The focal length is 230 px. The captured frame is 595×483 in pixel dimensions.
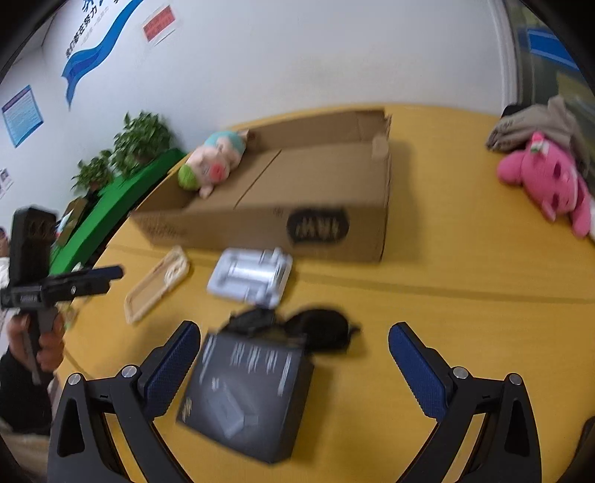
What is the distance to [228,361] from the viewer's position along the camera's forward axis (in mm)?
178

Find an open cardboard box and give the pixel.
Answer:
(315,201)

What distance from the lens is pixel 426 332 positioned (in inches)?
7.22

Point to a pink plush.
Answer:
(546,182)

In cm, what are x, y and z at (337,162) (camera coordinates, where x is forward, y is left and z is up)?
(41.7, -8.6, 18.5)

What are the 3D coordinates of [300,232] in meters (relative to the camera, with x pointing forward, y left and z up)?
(0.257, -0.007, 0.027)

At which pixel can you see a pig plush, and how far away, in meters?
(216, 160), 0.440 meters

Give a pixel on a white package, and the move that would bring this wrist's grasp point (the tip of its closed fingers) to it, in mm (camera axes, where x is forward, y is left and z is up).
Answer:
(253, 279), offset (142, 50, 8)

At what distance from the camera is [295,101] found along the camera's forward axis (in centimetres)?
82.3

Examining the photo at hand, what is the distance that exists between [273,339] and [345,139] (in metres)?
0.46

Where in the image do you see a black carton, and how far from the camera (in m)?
(249, 394), 0.155 m

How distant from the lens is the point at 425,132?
45.2cm

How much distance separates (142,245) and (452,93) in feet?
3.78

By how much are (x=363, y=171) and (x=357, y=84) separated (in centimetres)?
62.6

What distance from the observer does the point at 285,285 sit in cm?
26.8

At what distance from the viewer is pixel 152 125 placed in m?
0.94

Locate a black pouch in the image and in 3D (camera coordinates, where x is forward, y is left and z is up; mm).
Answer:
(319,331), at (197, -23, -68)

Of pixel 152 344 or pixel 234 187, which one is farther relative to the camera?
pixel 234 187

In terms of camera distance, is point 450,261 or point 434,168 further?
point 434,168

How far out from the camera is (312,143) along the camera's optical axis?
50.1 centimetres

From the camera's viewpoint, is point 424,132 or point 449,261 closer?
point 449,261

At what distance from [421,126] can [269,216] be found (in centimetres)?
54.0

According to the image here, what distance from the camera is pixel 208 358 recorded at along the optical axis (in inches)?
7.27
